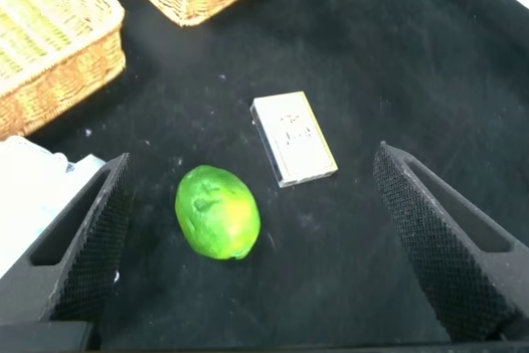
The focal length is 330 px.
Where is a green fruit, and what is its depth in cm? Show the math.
Location: (215, 206)
Opposite edges: (217, 168), (217, 258)
Span in the image = 258 - 168 = 90 px
Physical span ~ 7.2 cm
Distance = focal length * physical span / span in the image = 330 * 7.2 / 90 = 26.4 cm
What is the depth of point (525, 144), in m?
0.44
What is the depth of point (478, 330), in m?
0.07
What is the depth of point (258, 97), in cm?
37.0
